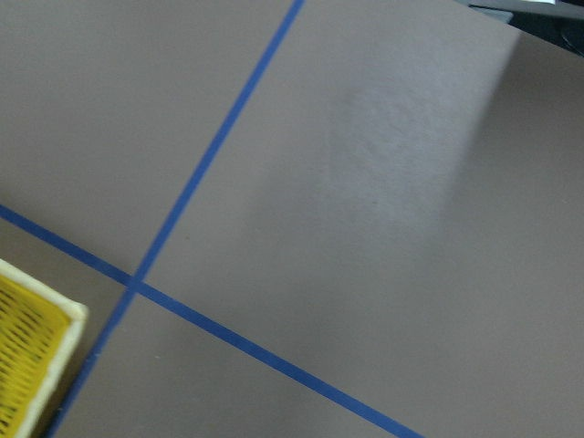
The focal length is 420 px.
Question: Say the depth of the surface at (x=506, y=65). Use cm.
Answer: 42.4

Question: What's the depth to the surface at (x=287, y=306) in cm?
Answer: 36.6

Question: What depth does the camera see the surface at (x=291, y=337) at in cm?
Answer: 36.0

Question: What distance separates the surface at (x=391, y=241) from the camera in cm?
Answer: 38.1

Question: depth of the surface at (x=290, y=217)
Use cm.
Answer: 38.4

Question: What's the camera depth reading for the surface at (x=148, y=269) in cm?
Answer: 37.1

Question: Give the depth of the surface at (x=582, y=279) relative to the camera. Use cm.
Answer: 37.7

